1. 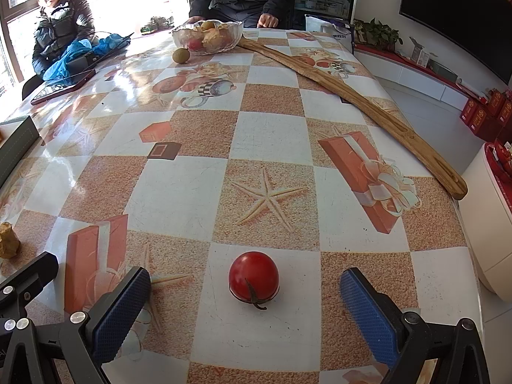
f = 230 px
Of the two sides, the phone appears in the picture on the left.
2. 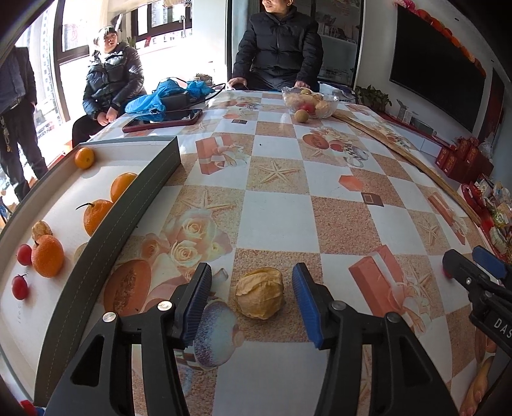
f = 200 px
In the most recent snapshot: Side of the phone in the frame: left.
